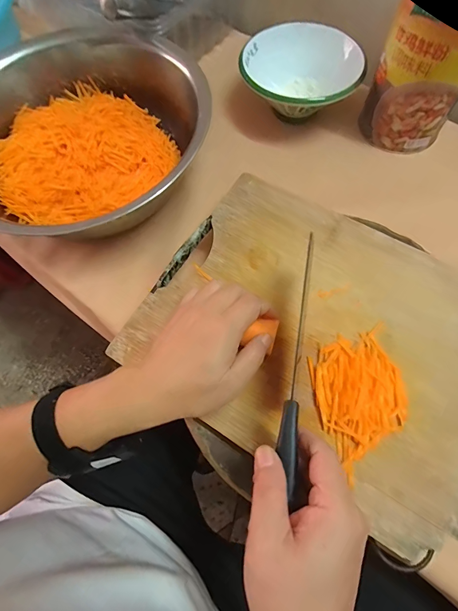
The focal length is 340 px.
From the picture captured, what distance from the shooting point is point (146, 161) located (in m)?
0.502

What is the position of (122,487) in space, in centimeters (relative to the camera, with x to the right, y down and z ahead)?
(-16.3, 27.9, 52.2)

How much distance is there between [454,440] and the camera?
323 mm

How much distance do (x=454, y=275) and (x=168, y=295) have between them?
328mm

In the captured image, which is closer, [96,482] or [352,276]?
[352,276]

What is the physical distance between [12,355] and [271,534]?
4.178ft

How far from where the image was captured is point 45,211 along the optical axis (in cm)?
49.8

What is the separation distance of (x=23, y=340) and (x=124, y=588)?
1.109 metres

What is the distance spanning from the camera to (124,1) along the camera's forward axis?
1.544ft

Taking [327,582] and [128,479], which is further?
[128,479]

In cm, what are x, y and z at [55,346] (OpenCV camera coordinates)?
(-61.6, 14.5, 120.9)

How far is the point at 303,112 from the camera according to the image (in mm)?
529

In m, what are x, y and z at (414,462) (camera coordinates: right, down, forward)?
(0.175, 0.147, 0.322)

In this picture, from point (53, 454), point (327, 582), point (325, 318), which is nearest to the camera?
point (327, 582)

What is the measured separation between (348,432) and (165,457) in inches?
13.09

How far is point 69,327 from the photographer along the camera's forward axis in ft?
3.953

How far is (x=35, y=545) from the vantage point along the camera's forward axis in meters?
0.311

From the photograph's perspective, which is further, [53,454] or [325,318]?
[325,318]

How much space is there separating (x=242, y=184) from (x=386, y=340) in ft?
0.874

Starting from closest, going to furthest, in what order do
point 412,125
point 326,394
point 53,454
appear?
point 53,454 < point 326,394 < point 412,125

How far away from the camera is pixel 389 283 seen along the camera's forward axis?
0.382 meters

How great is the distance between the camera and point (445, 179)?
21.23 inches

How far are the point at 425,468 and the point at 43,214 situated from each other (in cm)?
56.5
